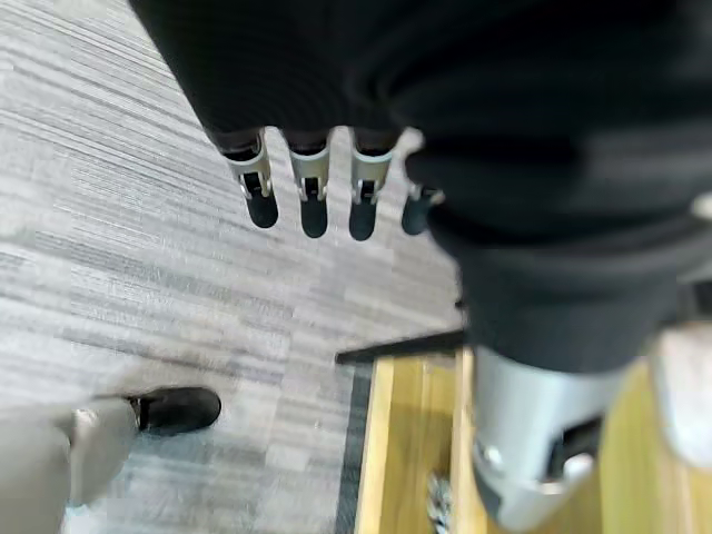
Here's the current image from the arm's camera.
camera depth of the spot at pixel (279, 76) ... 6.4 centimetres
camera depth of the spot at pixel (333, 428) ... 60.0 centimetres
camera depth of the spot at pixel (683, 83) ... 3.7 centimetres
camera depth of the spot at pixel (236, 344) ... 56.5 centimetres
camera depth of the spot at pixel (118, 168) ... 55.1 centimetres
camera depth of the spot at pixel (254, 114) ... 7.6 centimetres
